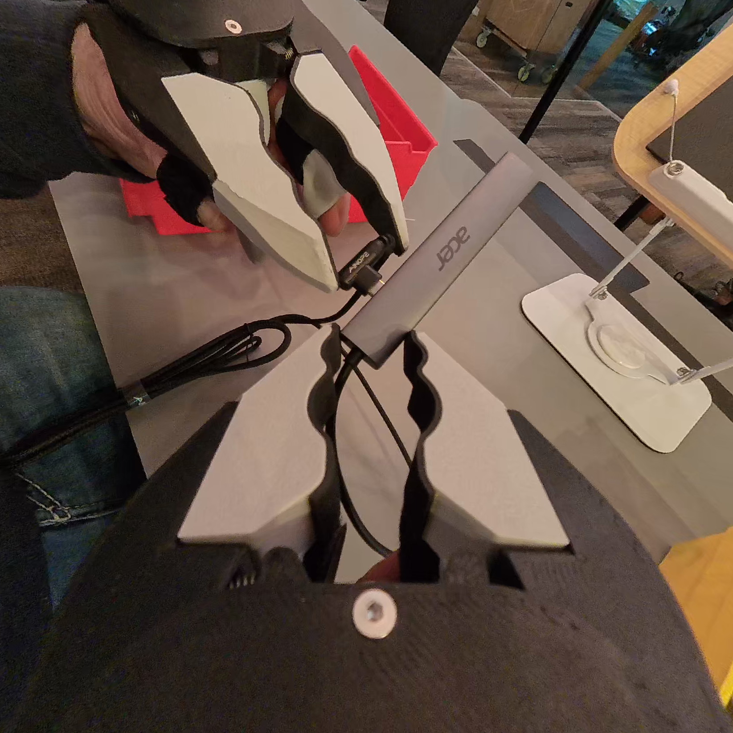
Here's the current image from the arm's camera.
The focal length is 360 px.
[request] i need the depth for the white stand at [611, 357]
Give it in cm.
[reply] 41.2 centimetres.
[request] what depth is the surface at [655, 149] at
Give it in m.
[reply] 0.313 metres.
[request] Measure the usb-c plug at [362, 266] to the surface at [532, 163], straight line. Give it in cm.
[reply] 69.6 centimetres.
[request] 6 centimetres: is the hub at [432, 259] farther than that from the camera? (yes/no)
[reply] Yes.
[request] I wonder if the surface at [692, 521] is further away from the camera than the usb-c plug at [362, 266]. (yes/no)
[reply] Yes.
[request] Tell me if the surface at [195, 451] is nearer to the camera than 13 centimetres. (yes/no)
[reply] Yes.
